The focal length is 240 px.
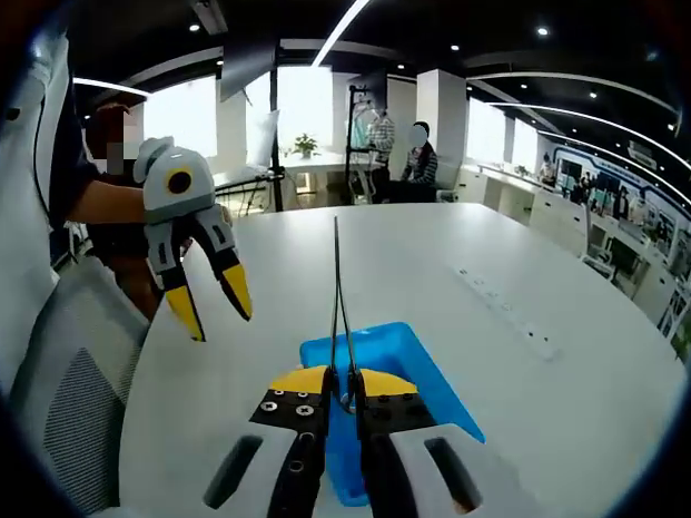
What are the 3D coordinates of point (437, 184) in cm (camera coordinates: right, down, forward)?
(93.7, -76.2, 218.3)

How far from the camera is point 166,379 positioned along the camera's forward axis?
0.677ft

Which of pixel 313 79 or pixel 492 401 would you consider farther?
pixel 313 79

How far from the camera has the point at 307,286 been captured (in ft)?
1.319

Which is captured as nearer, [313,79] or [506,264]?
[506,264]

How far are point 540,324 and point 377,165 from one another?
2.253 meters

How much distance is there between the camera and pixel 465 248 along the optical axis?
552mm

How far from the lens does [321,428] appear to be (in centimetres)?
5.9

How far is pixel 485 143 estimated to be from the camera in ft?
12.803

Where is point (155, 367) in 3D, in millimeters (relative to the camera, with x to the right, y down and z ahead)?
(-260, 145, 217)

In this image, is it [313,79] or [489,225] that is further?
[313,79]

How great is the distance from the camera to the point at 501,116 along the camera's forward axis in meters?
3.758

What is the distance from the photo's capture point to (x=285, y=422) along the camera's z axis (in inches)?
2.34

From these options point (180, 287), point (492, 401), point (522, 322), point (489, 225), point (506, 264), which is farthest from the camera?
point (489, 225)

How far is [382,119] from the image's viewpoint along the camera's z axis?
81.25 inches

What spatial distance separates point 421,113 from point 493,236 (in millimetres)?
3986

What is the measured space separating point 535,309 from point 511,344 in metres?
0.138

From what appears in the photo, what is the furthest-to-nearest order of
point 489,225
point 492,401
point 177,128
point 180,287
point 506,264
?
1. point 177,128
2. point 489,225
3. point 506,264
4. point 492,401
5. point 180,287

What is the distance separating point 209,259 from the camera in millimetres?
199

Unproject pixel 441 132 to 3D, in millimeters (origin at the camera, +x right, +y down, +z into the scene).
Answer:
(1636, -2185, 3383)

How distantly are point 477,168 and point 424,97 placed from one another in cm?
171.9

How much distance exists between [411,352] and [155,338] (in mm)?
368

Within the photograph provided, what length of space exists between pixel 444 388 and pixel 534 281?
1.401ft
